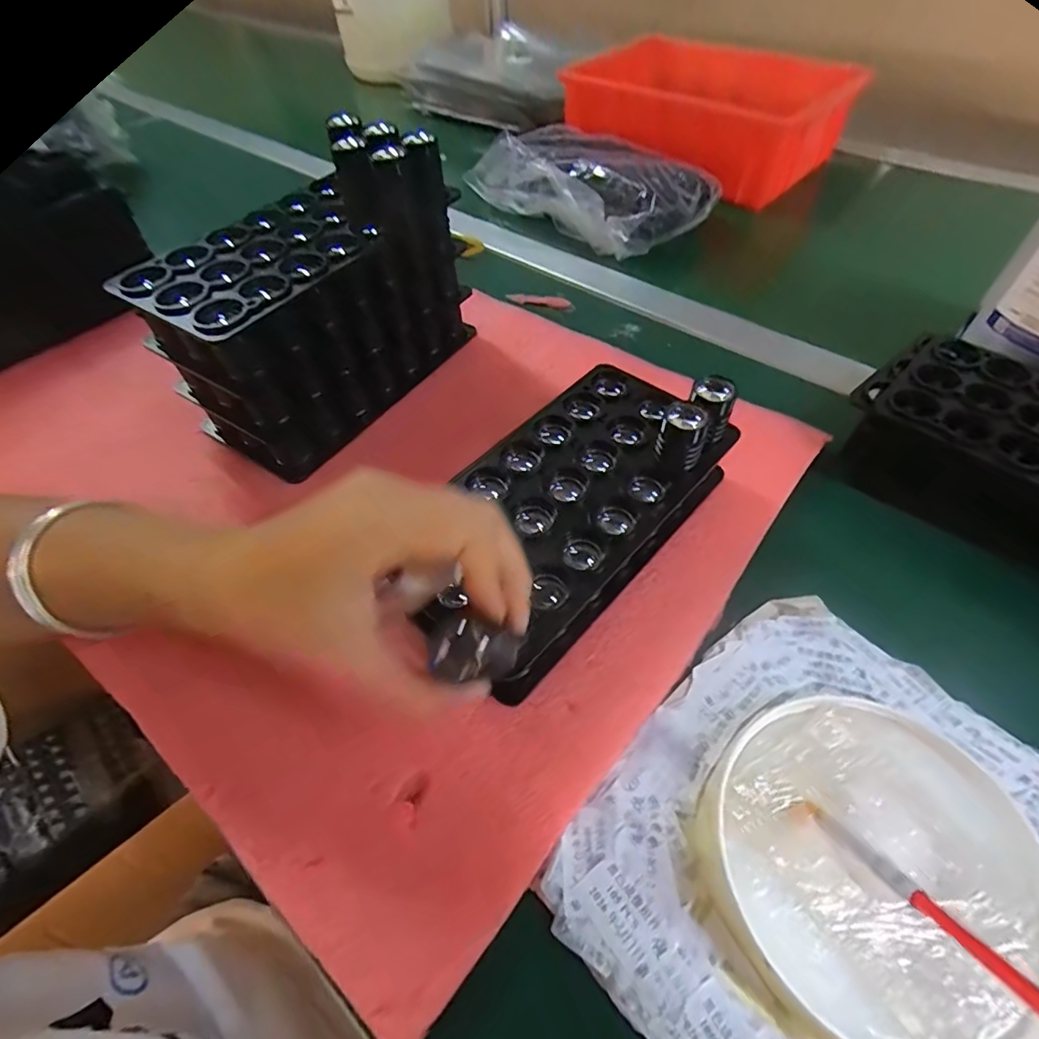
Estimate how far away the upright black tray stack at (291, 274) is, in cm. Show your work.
Opposite edges: (157, 350), (438, 143)
Real size ~ 22.8 cm
Size in pixels = sqrt((438 - 157)**2 + (350 - 143)**2) = 349 px
Focal length ~ 530 px
Depth = focal length * real size / size in pixels = 530 * 22.8 / 349 = 34.6 cm
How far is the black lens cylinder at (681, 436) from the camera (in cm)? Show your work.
Opposite edges: (691, 403), (673, 468)
Real size ~ 3.5 cm
Size in pixels = sqrt((691 - 673)**2 + (468 - 403)**2) = 67 px
Depth = focal length * real size / size in pixels = 530 * 3.5 / 67 = 27.7 cm
